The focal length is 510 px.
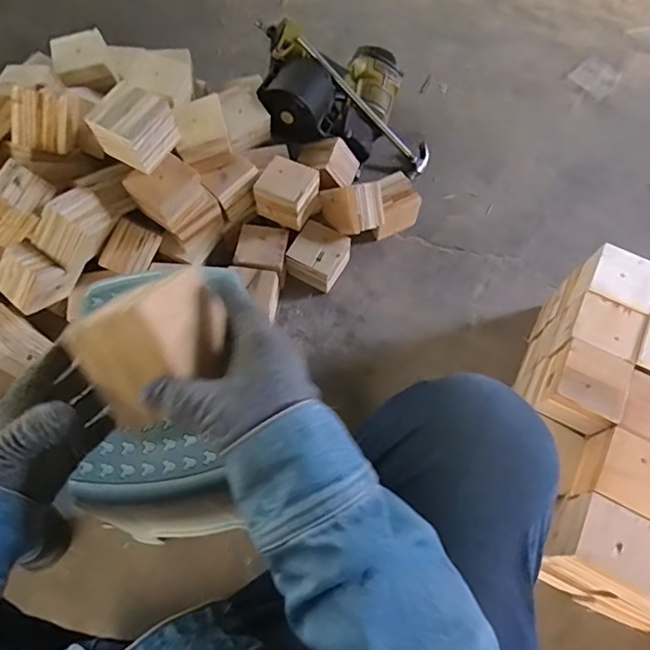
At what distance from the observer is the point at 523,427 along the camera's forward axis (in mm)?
418

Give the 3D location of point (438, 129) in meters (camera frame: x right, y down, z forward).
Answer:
(0.271, -0.466, 1.225)

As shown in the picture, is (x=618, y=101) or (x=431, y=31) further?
(x=431, y=31)

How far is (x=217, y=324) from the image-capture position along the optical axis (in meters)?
0.432

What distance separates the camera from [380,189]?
1.002 meters

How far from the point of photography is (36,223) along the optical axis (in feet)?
2.717

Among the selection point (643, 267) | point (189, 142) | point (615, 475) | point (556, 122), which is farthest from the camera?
point (556, 122)

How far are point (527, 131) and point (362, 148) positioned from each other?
1.407 feet

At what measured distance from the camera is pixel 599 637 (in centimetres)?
76.4

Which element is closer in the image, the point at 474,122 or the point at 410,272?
the point at 410,272

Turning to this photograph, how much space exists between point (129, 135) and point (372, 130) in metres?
0.530

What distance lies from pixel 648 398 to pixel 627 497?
14.3 cm

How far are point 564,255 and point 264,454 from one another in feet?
2.975

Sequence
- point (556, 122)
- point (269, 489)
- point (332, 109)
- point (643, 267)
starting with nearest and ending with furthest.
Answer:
point (269, 489)
point (643, 267)
point (332, 109)
point (556, 122)

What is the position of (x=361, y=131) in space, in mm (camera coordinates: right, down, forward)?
(77, -413, 1095)

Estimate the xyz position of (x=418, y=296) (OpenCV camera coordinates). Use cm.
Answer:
(18.6, -5.7, 101.8)

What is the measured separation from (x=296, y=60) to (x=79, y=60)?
43.3 cm

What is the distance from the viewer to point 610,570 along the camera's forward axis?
1.981ft

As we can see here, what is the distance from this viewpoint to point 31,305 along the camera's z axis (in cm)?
87.0

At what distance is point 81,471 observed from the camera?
22.98 inches

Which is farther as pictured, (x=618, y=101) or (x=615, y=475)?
(x=618, y=101)

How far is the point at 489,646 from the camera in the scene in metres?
0.315

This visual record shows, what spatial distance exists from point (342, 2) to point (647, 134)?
0.875 meters
